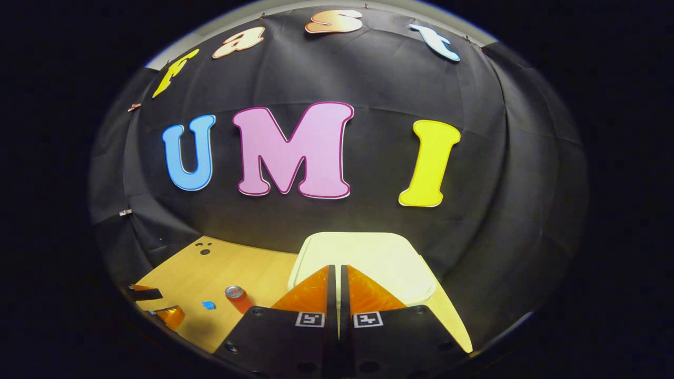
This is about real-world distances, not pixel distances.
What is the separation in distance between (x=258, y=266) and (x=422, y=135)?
76.9 centimetres

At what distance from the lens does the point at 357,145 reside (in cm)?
43.1

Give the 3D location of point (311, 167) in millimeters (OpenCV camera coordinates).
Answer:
(-68, -86, 461)

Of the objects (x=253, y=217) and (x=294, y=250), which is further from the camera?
(x=294, y=250)

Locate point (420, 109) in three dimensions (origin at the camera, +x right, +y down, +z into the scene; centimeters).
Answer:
(23.2, -26.9, 37.3)

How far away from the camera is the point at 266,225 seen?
22.63 inches

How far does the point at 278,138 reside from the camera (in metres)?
0.425

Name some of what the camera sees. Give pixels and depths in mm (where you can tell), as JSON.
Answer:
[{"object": "small blue crumpled paper", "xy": [208, 305]}, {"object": "can", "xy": [237, 296], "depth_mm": 295}]

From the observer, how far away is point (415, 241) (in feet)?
1.845

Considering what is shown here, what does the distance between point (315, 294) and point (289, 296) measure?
17 mm

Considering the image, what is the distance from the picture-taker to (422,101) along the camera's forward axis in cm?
36.2

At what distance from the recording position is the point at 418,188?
470mm

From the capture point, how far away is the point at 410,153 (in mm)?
429

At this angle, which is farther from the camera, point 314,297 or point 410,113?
point 410,113

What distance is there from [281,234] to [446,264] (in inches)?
28.97

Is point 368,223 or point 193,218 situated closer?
point 368,223

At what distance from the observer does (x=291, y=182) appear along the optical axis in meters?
0.483

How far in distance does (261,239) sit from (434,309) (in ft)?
2.285
